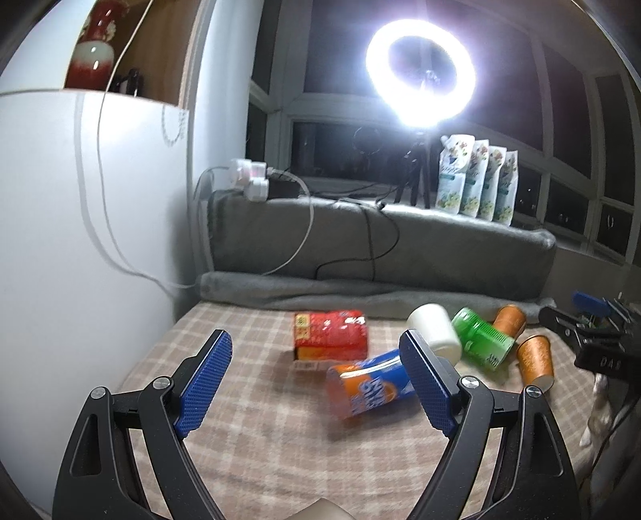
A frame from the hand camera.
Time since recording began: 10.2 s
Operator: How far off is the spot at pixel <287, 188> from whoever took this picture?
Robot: 44.9 centimeters.
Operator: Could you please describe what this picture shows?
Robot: A robot gripper with blue pads reaches toward a few packages and cups on a checked cloth, with a lit ring light by the windows behind.
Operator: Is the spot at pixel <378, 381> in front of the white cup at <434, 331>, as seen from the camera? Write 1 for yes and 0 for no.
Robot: 1
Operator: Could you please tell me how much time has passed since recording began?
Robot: 10.2 seconds.
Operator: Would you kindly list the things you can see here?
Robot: There are gripper jaws, a red package, cups, a green container, a blue and orange container, a checked cloth, pouches, cables and a ring light.
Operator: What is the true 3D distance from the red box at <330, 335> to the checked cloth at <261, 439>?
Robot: 14.9 centimeters.
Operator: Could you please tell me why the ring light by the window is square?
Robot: The ring light is actually round, not square.
